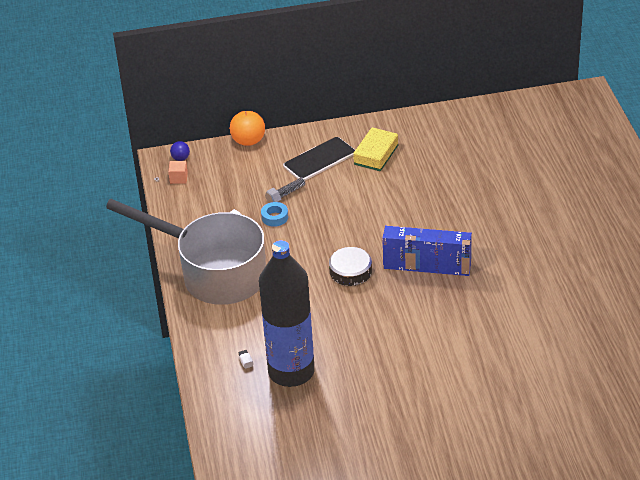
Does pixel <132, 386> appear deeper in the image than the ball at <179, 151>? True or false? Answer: True
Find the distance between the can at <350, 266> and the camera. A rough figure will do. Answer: Around 3.1 meters
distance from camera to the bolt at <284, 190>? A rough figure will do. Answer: Around 3.3 meters
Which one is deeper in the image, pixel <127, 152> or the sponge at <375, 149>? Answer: Pixel <127, 152>
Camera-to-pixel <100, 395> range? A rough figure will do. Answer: Around 4.0 meters
